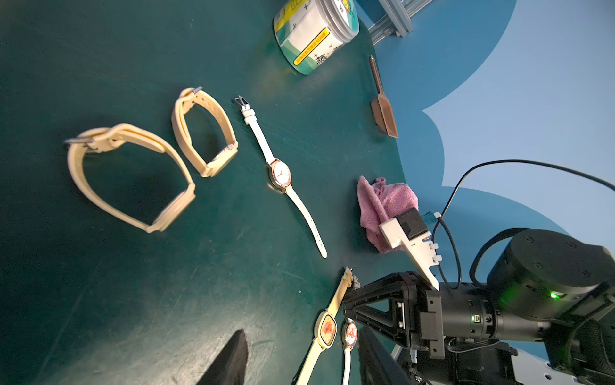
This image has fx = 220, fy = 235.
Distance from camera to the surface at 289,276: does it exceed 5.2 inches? Yes.
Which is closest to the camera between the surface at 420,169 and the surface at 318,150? surface at 318,150
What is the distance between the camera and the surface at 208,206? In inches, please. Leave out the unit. 7.3
